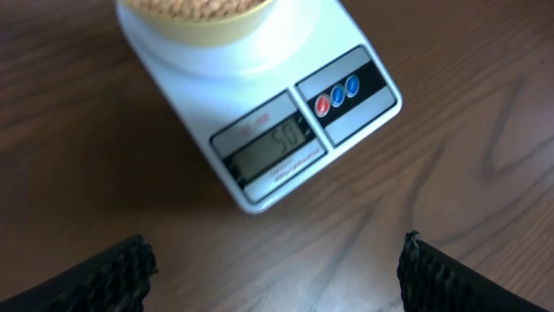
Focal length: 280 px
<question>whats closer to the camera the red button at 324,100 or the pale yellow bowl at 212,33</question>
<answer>the pale yellow bowl</answer>
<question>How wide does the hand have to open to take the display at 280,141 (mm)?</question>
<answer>19 mm</answer>
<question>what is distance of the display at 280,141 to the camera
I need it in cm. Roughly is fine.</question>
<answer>20 cm</answer>
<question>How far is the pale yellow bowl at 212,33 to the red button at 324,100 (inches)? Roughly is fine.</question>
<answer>4 in</answer>
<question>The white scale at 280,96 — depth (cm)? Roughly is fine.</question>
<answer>20 cm</answer>
